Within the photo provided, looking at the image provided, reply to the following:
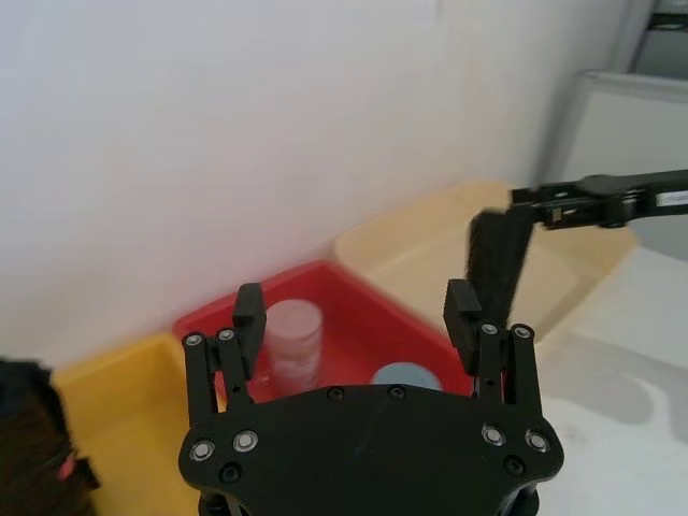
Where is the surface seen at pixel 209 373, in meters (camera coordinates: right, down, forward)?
(-0.045, 0.039, 0.143)

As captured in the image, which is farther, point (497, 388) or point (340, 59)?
point (340, 59)

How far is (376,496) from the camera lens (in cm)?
9.2

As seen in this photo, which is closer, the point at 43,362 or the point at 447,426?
the point at 447,426

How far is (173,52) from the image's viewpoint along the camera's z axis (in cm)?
29.7

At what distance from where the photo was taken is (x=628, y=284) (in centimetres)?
63.7

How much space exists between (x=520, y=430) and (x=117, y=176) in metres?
0.30

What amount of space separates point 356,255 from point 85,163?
322 millimetres

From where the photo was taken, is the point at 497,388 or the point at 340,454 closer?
the point at 340,454

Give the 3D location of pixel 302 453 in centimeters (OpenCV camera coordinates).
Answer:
(-1.0, 4.7, 10.2)

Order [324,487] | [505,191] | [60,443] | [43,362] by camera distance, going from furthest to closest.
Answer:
1. [505,191]
2. [43,362]
3. [60,443]
4. [324,487]

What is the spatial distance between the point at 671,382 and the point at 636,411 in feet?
0.26

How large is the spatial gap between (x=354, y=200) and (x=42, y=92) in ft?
1.07

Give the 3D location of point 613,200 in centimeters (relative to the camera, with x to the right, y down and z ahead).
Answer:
(20.0, -4.3, 31.0)

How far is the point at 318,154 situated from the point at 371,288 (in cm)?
14.8

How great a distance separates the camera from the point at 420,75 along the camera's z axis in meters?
0.49

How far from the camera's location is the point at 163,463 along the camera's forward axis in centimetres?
32.1

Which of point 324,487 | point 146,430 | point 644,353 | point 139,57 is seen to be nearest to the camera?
point 324,487

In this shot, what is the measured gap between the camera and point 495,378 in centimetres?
13.8

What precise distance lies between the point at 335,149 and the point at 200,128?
0.519 ft

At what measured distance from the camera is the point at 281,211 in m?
0.43

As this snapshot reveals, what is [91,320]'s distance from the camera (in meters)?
0.33

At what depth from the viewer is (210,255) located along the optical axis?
0.39 meters
